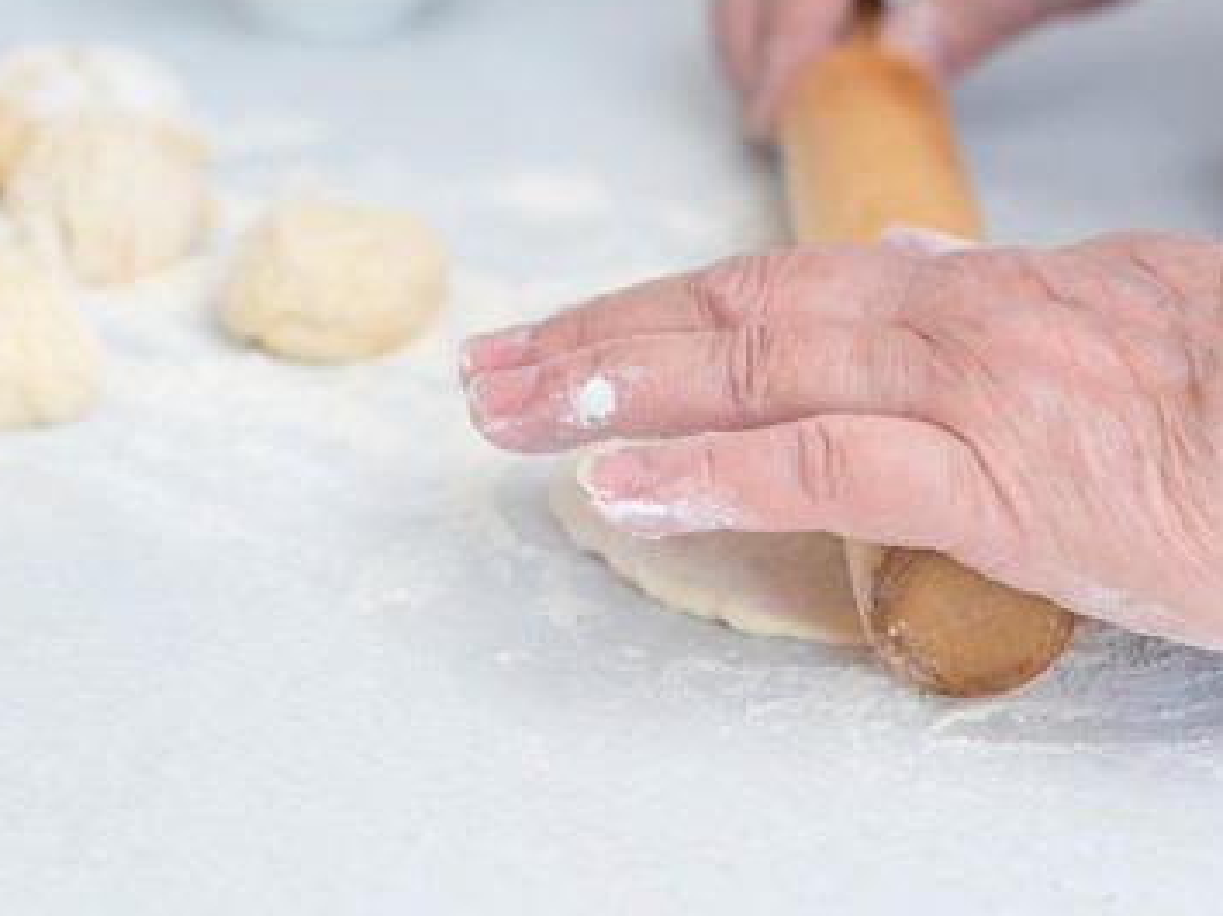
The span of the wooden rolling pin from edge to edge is 0.042 meters.
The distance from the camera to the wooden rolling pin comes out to 0.908 meters.
